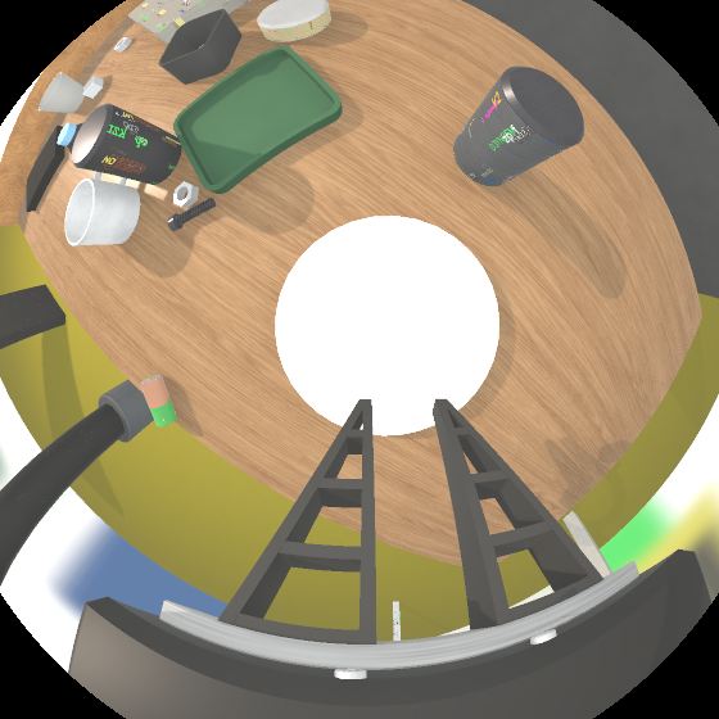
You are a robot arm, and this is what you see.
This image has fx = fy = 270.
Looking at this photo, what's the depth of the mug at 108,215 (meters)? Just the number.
0.168
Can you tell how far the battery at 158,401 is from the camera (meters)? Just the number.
0.265
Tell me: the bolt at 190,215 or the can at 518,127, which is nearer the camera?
can
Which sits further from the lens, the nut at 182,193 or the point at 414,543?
point at 414,543
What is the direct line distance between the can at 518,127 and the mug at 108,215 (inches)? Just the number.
15.0
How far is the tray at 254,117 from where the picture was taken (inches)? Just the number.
7.1
